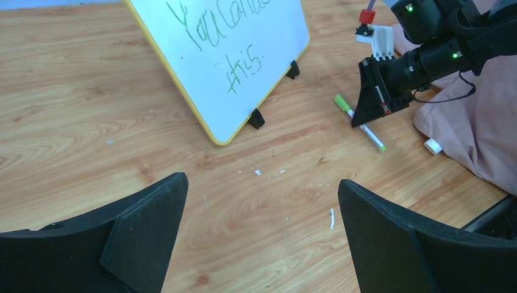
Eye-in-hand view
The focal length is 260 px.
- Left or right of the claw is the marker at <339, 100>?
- right
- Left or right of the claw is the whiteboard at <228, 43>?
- left
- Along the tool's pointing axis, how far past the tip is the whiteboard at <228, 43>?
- 28.4 centimeters
